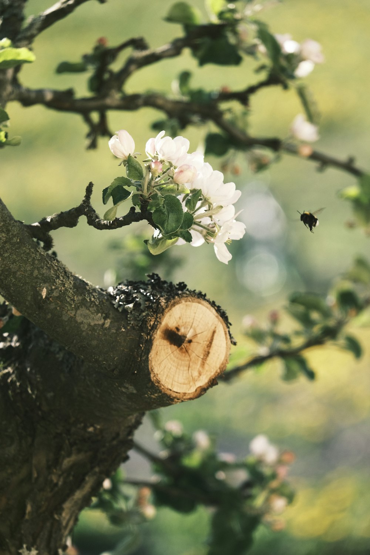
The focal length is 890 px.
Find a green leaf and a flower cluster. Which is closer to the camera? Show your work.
Green leaf: at (217, 52), depth ~ 105.3 cm
Flower cluster: at (182, 194), depth ~ 69.3 cm
Comparison: 69.3 < 105.3
Closer: flower cluster
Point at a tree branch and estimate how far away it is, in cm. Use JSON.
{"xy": [176, 111], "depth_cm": 110.8}
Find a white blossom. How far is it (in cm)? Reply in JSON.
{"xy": [226, 236], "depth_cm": 69.1}
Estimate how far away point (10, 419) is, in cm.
80.0
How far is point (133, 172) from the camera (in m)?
0.68
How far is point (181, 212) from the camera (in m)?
0.67
